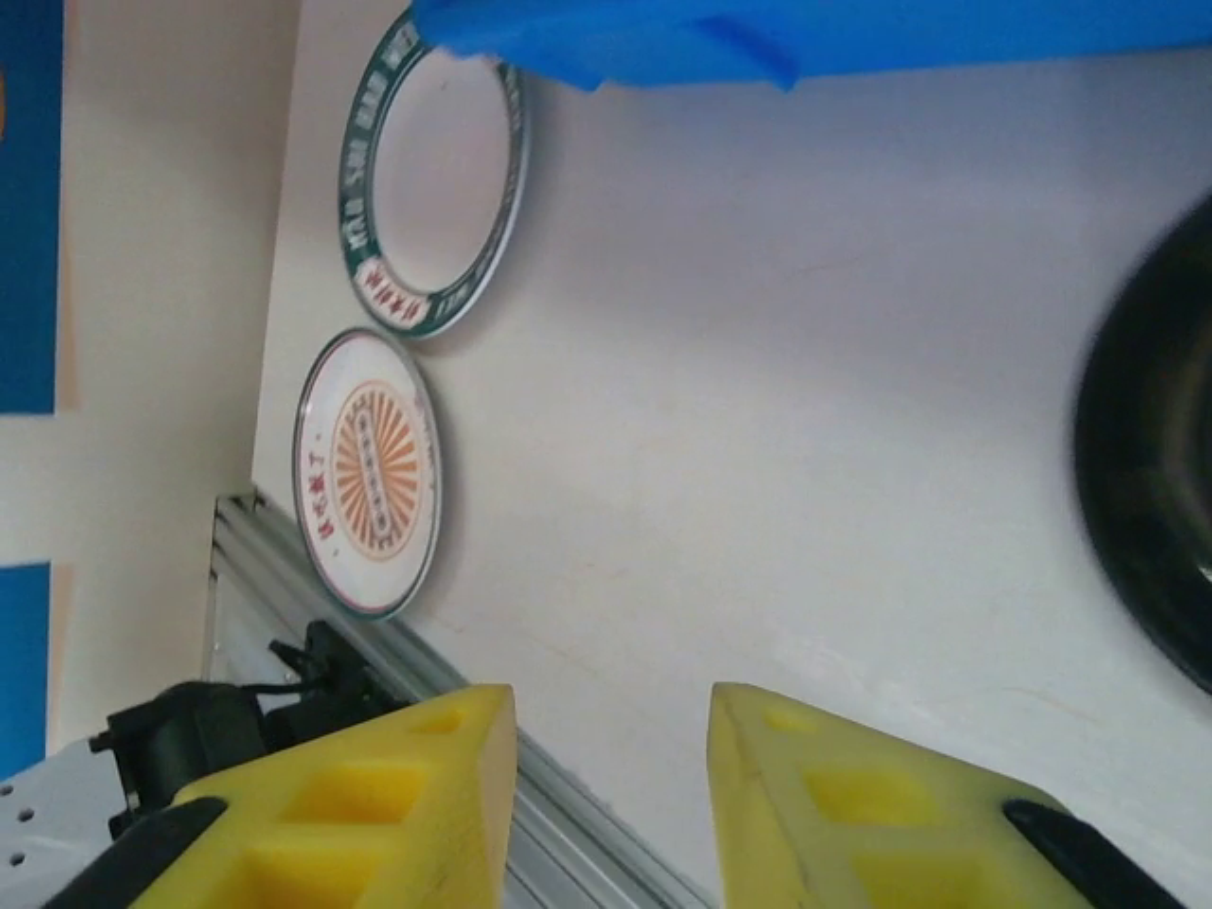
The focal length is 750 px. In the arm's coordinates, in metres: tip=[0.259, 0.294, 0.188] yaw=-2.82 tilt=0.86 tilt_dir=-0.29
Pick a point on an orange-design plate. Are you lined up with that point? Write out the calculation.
Orange-design plate: at (370, 476)
Spot straight below the gripper: (1013, 564)
Error right in the picture ~ -0.367 m
Error up in the picture ~ 0.014 m
Picture right, in the arm's axes = (cos(yaw), sin(yaw)) = (cos(-2.82), sin(-2.82)) = (-0.949, -0.316)
Picture up, in the arm's axes = (-sin(yaw), cos(yaw)) = (0.316, -0.949)
Move = error right * picture right + error up * picture up = -0.367 * (-0.949, -0.316) + 0.014 * (0.316, -0.949) = (0.353, 0.103) m
New position = tip + move = (0.259, 0.294) + (0.353, 0.103) = (0.612, 0.397) m
Distance to move = sqrt(0.353**2 + 0.103**2) = 0.368 m
Lined up (within 0.02 m)? 0.368 >= 0.02, so no
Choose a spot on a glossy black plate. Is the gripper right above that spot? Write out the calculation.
Glossy black plate: at (1156, 493)
Spot straight below the gripper: (1013, 564)
Error right in the picture ~ 0.036 m
Error up in the picture ~ 0.024 m
Picture right, in the arm's axes = (cos(yaw), sin(yaw)) = (cos(-2.82), sin(-2.82)) = (-0.949, -0.316)
Picture up, in the arm's axes = (-sin(yaw), cos(yaw)) = (0.316, -0.949)
Move = error right * picture right + error up * picture up = 0.036 * (-0.949, -0.316) + 0.024 * (0.316, -0.949) = (-0.027, -0.034) m
New position = tip + move = (0.259, 0.294) + (-0.027, -0.034) = (0.232, 0.260) m
Distance to move = sqrt((-0.027)**2 + (-0.034)**2) = 0.043 m
Lined up (within 0.02 m)? 0.043 >= 0.02, so no
